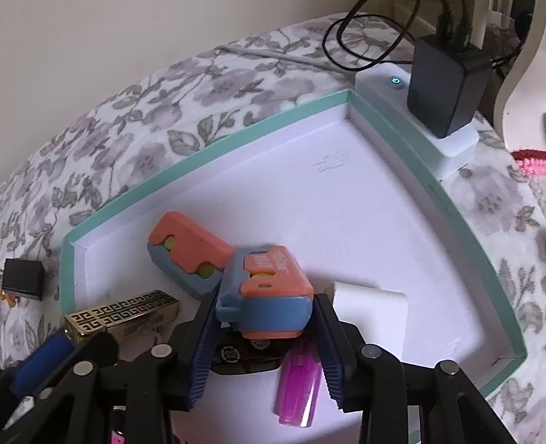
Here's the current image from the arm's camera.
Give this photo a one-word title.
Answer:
Grasping
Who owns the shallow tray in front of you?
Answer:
Can't tell from a photo.
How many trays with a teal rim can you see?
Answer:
I can see one tray with a teal rim.
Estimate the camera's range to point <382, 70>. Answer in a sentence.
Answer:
I'd say 199 millimetres.
